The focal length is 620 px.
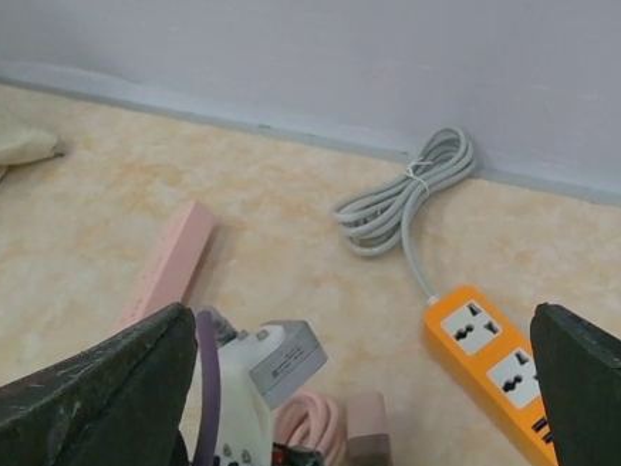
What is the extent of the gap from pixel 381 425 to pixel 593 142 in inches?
12.96

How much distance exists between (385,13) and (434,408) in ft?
1.104

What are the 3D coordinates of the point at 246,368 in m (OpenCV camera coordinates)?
(-0.028, 0.062, 0.285)

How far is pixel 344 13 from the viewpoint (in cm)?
55.6

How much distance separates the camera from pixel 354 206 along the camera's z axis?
531mm

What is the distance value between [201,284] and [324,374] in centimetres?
14.5

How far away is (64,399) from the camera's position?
92 mm

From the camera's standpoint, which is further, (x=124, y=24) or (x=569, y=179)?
(x=124, y=24)

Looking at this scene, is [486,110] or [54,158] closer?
[486,110]

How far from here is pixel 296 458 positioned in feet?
0.945

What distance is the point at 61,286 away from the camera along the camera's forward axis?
57.9 cm

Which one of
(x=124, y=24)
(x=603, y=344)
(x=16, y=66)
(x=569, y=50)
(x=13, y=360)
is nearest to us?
(x=603, y=344)

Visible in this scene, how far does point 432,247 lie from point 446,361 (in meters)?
0.120

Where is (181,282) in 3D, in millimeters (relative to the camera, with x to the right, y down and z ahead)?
(-104, 40, 520)

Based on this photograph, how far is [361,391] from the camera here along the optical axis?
461 mm

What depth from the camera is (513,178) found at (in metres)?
0.585

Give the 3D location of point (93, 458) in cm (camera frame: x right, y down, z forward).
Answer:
(-3.3, 3.4, 9.8)

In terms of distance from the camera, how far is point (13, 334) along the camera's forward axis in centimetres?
55.2

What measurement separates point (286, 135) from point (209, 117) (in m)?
0.099

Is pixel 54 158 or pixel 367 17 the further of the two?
pixel 54 158

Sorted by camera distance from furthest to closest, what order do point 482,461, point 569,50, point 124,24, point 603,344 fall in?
point 124,24
point 569,50
point 482,461
point 603,344

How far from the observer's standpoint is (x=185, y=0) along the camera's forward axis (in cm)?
62.9

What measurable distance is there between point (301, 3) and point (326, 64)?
0.066 m
